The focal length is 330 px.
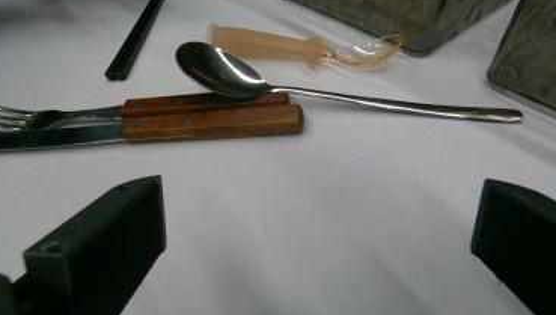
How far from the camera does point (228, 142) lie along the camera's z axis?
0.177 metres

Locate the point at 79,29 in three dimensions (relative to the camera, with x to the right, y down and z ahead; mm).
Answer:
(-175, -113, 292)

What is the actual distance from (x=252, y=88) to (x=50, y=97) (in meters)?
0.148

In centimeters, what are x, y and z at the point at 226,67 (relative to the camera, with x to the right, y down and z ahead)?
(-2.8, -4.9, 17.9)

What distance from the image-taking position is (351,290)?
11.9 centimetres

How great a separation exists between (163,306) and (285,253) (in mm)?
50

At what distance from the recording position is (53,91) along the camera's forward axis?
0.753 ft

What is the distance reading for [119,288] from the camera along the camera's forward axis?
6.8 centimetres

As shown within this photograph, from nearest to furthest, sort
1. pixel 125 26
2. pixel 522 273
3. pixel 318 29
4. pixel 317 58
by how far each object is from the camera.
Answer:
1. pixel 522 273
2. pixel 317 58
3. pixel 318 29
4. pixel 125 26

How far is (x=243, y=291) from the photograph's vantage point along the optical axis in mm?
124

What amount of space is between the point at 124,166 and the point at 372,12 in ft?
0.588

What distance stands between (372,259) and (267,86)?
109mm

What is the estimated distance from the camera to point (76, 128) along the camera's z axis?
189 millimetres

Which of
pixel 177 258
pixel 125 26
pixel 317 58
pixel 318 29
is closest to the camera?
pixel 177 258

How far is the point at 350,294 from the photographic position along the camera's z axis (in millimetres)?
118

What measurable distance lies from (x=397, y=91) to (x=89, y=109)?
18.4cm

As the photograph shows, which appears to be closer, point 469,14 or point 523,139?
point 523,139

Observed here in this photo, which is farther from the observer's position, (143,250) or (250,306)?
(250,306)

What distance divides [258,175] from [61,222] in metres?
0.095

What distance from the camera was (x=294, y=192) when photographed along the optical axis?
0.151m

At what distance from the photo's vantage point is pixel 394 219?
136mm

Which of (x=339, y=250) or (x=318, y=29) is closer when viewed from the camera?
(x=339, y=250)

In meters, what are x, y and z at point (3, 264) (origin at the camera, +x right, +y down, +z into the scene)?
(-0.119, 0.047, 0.143)
